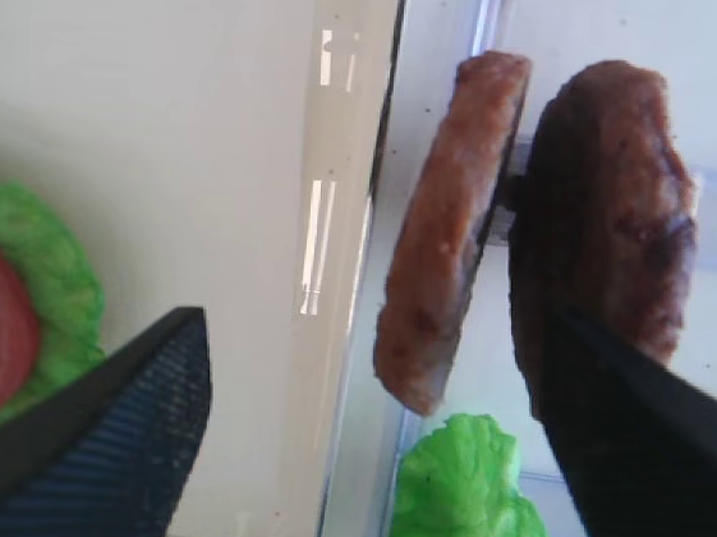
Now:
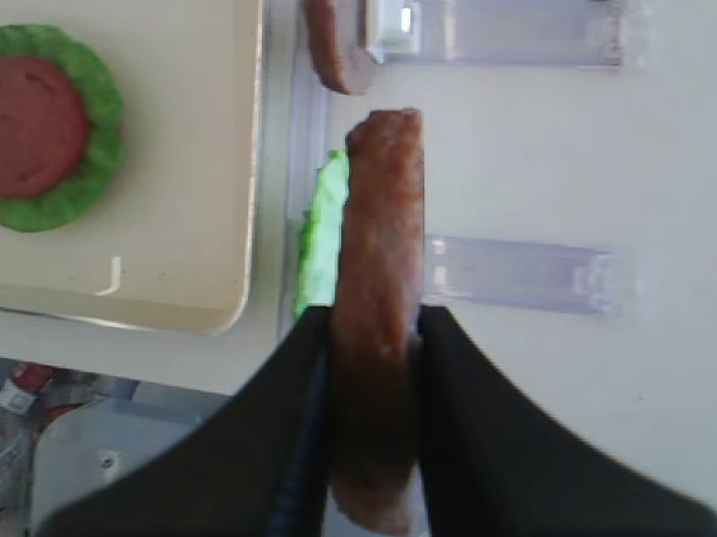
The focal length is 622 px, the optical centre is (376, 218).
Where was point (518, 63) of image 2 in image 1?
out of view
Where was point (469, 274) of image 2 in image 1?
hidden
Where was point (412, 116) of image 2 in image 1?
moved
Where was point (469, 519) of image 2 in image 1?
on the gripper
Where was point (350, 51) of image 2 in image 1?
hidden
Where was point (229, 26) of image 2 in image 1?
[285, 152]
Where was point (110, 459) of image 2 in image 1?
hidden
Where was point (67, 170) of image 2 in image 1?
[9, 398]
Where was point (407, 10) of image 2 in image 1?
hidden
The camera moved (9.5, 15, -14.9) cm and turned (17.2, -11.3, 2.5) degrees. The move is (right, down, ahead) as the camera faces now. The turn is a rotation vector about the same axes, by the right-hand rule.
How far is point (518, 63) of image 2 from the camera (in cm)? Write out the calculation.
Same point in image 1: out of view, so can't triangulate
Depth by eye ≈ 32.2 cm
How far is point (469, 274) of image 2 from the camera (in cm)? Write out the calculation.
Same point in image 1: hidden, so can't triangulate
Depth by eye ≈ 32.8 cm
